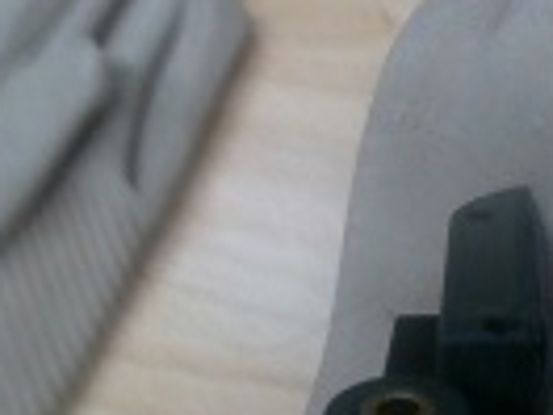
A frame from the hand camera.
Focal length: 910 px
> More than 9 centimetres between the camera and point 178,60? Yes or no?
Yes
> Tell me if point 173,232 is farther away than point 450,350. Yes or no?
Yes
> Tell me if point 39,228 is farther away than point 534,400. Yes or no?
Yes
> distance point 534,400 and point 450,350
I'd say 0.8 centimetres.
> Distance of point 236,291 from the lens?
Looks like 20.7 centimetres.
